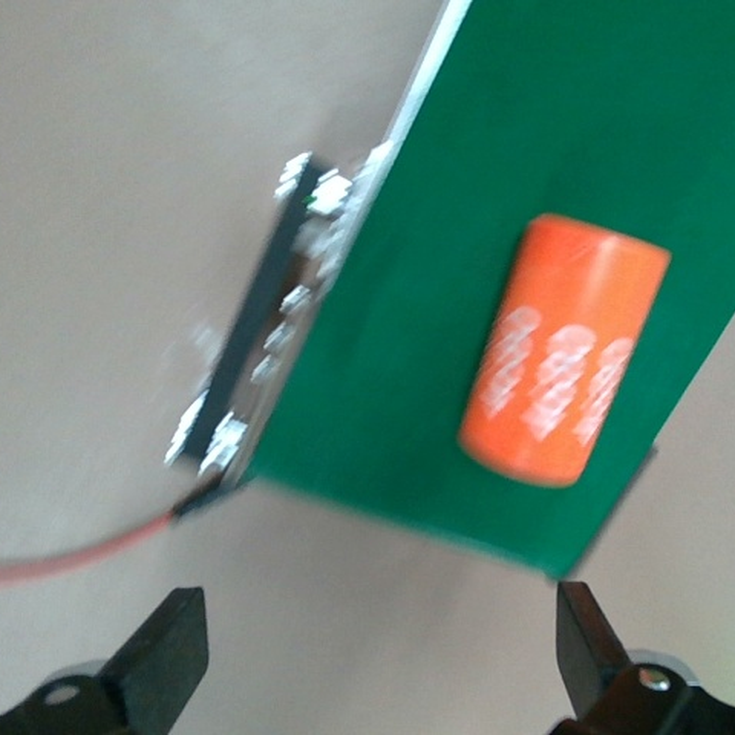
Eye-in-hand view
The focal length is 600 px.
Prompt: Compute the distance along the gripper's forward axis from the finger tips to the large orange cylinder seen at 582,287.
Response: approx. 3.6 centimetres

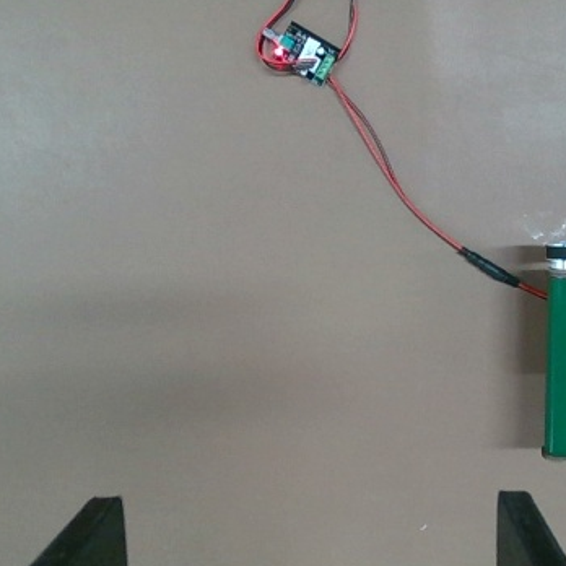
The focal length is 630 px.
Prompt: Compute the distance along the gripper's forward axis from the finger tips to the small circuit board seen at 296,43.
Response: approx. 38.8 centimetres

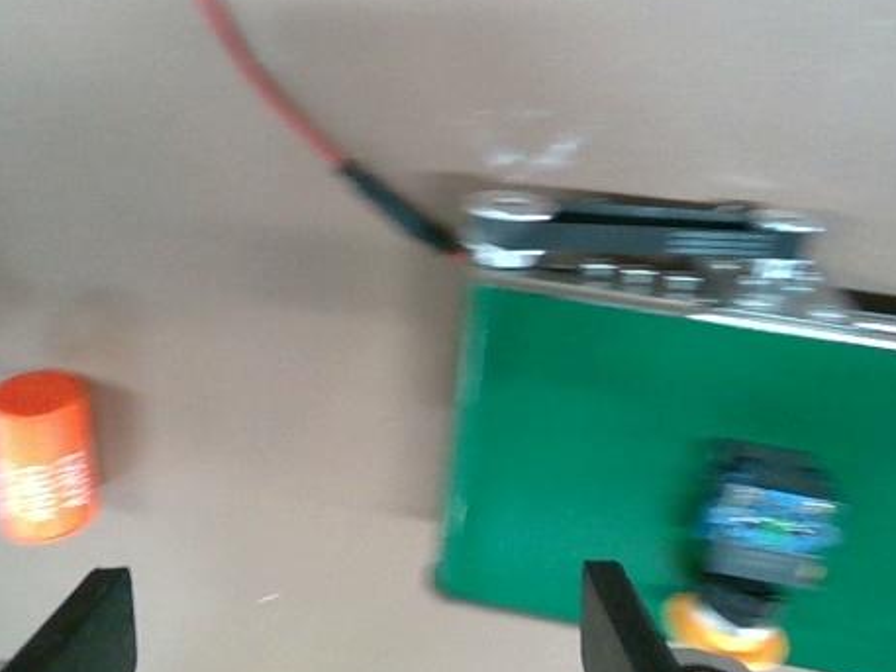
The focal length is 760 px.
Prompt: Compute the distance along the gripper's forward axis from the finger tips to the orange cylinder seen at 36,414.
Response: approx. 20.9 centimetres

